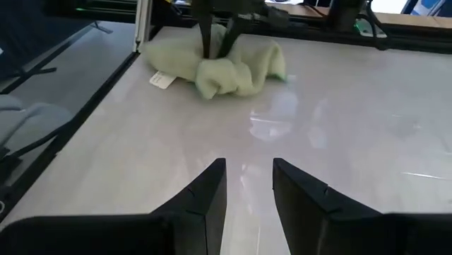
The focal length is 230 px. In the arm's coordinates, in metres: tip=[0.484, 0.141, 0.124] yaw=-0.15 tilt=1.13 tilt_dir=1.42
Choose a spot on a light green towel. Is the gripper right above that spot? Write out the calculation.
Light green towel: at (234, 74)
Spot straight below the gripper: (240, 248)
Gap right in the picture ≈ -0.004 m
Gap up in the picture ≈ 0.199 m
Picture right, in the arm's axes = (cos(yaw), sin(yaw)) = (cos(-0.15), sin(-0.15)) = (0.989, -0.149)
Picture up, in the arm's axes = (-sin(yaw), cos(yaw)) = (0.149, 0.989)
Move = gap right * picture right + gap up * picture up = -0.004 * (0.989, -0.149) + 0.199 * (0.149, 0.989) = (0.026, 0.197) m
Target = tip + move = (0.484, 0.141) + (0.026, 0.197) = (0.510, 0.338) m
Distance to move = sqrt(0.026^2 + 0.197^2) = 0.199 m
Lined up (within 0.02 m)? 0.199 >= 0.02, so no
